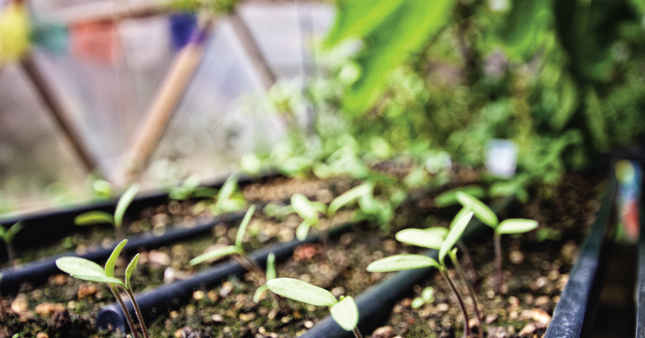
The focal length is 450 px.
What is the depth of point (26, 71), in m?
0.719
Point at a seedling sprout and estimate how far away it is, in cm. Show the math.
Location: (496, 226)
Endpoints: (460, 191), (503, 283)
Size in the image = sqrt((503 - 460)^2 + (283 - 191)^2) = 102 px
True size ≈ 5.1 cm
Distance = focal length * true size / size in the image = 450 * 5.1 / 102 = 22.5 cm
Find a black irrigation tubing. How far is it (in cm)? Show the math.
Location: (194, 283)
Endpoints: (96, 324), (353, 223)
Size in the image = sqrt((353 - 96)^2 + (324 - 223)^2) = 276 px
True size ≈ 15.2 cm
Distance = focal length * true size / size in the image = 450 * 15.2 / 276 = 24.8 cm
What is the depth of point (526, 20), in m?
0.348
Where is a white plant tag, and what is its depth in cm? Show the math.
Location: (502, 157)
Endpoints: (500, 139), (502, 176)
Size in the image = sqrt((502 - 500)^2 + (176 - 139)^2) = 37 px
True size ≈ 4.0 cm
Distance = focal length * true size / size in the image = 450 * 4.0 / 37 = 48.6 cm
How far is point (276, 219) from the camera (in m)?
0.433
